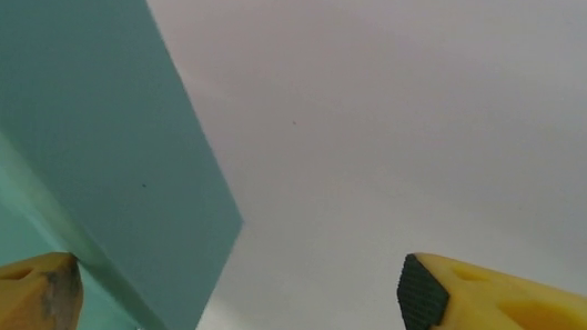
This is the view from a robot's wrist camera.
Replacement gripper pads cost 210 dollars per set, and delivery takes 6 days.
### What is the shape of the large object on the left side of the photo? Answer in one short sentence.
It is flat-sided with straight edges and a pointed corner.

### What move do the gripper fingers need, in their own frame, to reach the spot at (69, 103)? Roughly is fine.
Left 3cm, up 4cm and forward 0cm.

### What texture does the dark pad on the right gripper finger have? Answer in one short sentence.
The dark pad has a ridged texture.

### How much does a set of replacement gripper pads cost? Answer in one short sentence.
A set of replacement gripper pads costs 210 dollars.

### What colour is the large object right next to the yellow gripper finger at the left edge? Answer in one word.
Teal

